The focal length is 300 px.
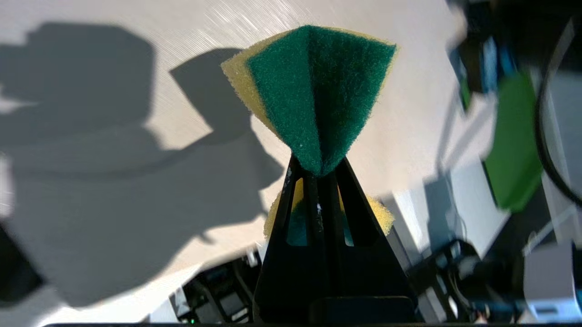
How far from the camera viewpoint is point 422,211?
60.2 cm

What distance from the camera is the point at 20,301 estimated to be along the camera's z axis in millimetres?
295

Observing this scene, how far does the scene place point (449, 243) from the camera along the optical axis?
0.608 metres

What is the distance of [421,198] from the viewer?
23.71 inches

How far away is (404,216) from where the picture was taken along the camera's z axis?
0.585m

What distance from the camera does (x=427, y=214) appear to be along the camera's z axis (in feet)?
1.994
